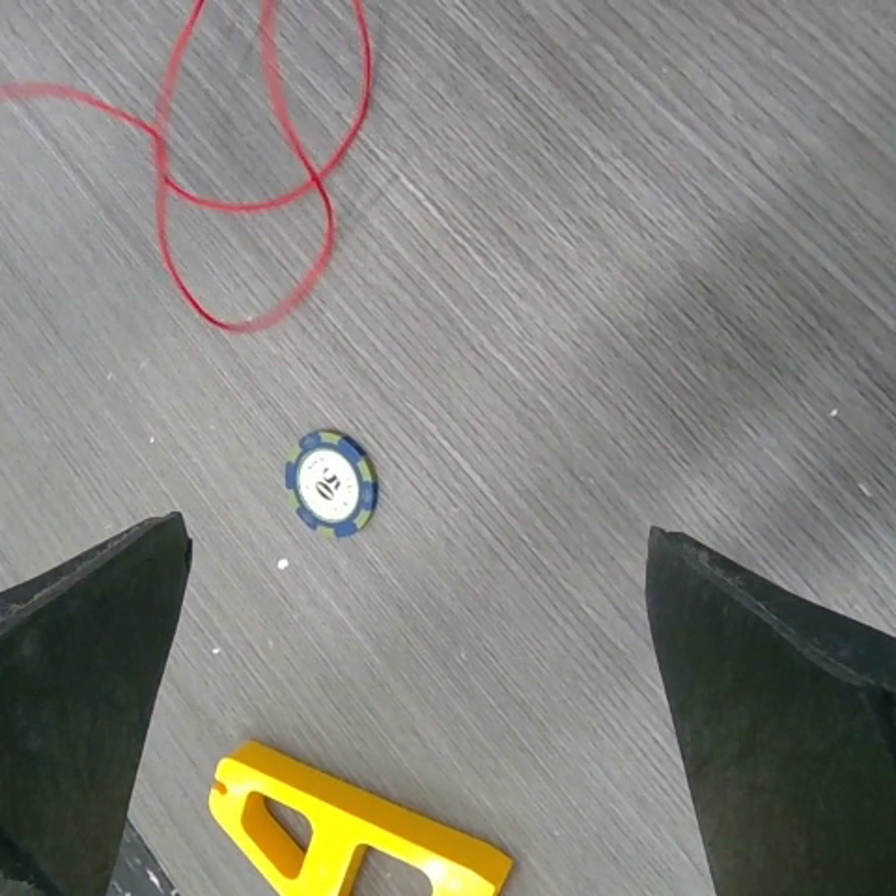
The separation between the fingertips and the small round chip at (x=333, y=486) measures 6 inches.
